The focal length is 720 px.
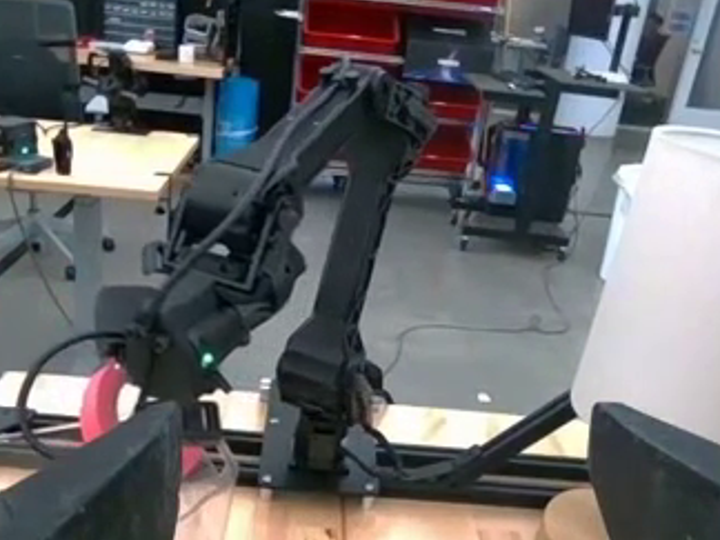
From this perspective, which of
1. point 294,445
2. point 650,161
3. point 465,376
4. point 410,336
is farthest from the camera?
point 410,336

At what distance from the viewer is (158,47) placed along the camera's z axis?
4613 millimetres

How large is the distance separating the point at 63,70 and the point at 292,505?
3.12 m

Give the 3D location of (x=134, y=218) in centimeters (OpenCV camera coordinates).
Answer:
(-129.2, -28.9, 407.7)

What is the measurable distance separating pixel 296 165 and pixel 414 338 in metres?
2.64

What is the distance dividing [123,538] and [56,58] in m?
3.66

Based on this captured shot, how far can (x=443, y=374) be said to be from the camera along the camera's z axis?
2.85m

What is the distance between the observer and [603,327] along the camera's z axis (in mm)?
614

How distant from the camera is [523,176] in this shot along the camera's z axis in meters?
4.30

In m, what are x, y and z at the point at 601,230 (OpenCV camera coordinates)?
(1.613, -0.261, 4.931)

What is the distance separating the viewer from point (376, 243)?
713 mm

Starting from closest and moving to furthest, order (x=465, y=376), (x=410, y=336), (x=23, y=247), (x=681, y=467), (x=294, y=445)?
(x=681, y=467) < (x=294, y=445) < (x=465, y=376) < (x=410, y=336) < (x=23, y=247)

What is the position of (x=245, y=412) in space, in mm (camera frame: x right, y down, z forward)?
(-140, 174, 864)

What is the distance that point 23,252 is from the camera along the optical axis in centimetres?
344.8

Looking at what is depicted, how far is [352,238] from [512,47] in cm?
405.0

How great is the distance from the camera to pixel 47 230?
11.455 feet

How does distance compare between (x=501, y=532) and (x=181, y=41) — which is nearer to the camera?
(x=501, y=532)

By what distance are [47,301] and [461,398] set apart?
176.9 centimetres

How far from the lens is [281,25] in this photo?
180.52 inches

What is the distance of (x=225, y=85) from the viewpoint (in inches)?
170.85

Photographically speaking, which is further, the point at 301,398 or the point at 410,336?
the point at 410,336

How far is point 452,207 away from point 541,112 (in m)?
0.89
